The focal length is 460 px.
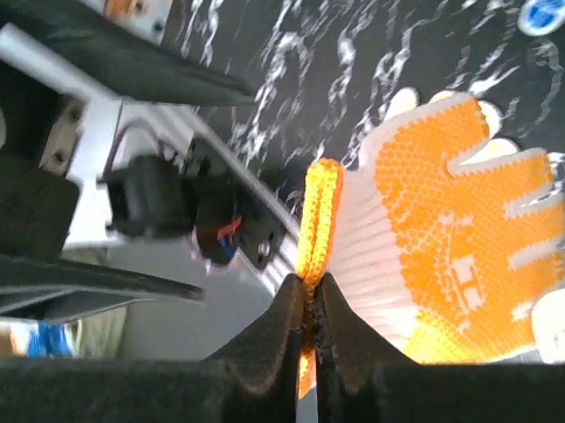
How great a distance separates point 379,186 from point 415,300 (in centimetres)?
4.6

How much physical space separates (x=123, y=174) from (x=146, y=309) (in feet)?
1.197

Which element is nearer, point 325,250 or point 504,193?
point 325,250

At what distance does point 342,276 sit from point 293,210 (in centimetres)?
34.3

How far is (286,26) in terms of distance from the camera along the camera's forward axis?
488 millimetres

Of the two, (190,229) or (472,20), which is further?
(190,229)

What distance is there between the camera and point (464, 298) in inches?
7.11

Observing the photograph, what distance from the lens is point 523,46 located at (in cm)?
31.5

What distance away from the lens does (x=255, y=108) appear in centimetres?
53.2

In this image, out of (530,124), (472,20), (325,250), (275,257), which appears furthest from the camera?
(275,257)

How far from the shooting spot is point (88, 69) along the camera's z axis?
18.0cm

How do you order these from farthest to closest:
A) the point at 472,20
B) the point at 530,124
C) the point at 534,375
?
the point at 472,20 > the point at 530,124 > the point at 534,375

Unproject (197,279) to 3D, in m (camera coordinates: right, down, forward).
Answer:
(-0.117, 0.095, 0.645)

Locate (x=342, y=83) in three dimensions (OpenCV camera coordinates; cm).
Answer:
(5.8, -12.2, 43.8)

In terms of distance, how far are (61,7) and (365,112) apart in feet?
0.999

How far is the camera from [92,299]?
178 mm

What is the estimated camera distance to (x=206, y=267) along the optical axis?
2.048ft

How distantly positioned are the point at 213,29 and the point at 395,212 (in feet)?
1.593

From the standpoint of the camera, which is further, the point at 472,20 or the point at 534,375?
the point at 472,20

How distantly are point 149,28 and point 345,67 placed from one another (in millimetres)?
408

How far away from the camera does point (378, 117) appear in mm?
410

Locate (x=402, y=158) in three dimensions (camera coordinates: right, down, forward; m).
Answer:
(0.047, -0.021, 0.175)

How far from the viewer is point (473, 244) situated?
7.25 inches
